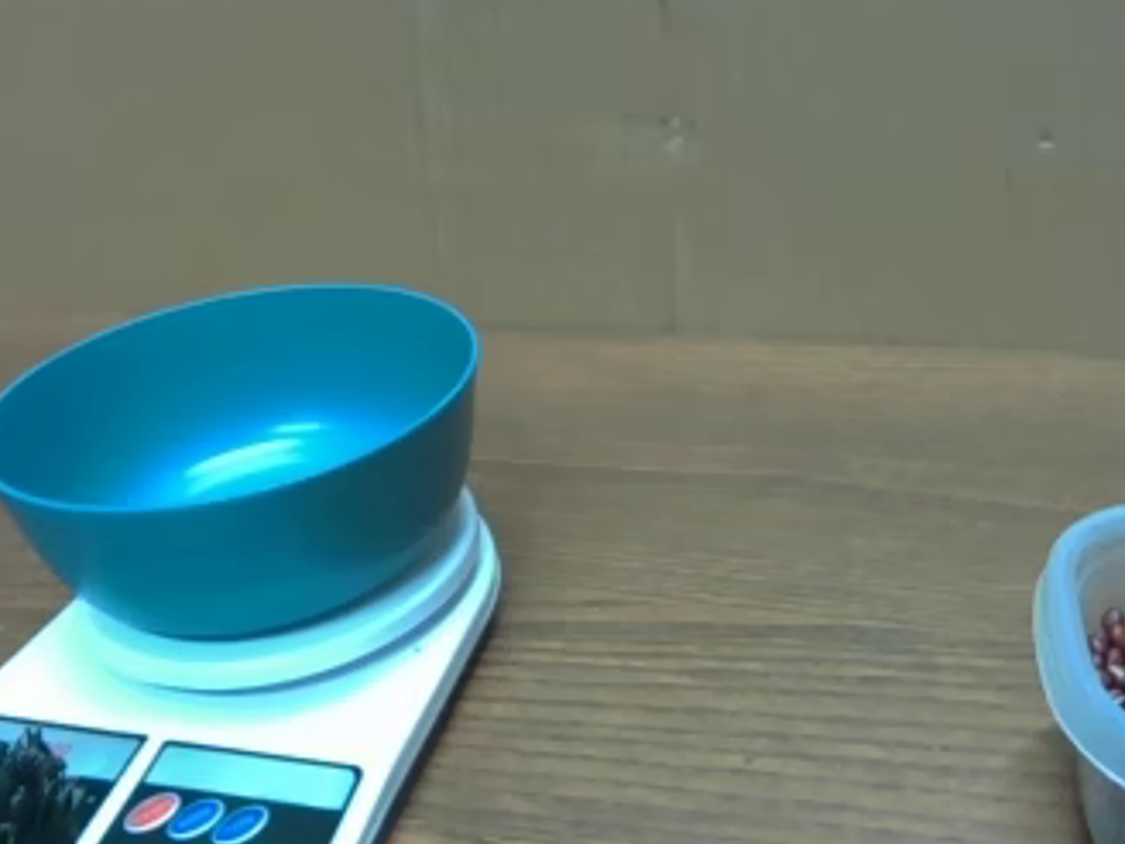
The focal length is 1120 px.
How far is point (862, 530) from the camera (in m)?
0.456
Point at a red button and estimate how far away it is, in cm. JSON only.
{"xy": [159, 807], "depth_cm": 31.8}
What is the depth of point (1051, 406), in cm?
54.1
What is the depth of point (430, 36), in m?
0.618
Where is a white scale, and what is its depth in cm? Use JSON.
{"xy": [252, 742], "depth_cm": 33.6}
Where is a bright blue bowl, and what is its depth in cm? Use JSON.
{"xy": [221, 458], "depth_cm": 45.0}
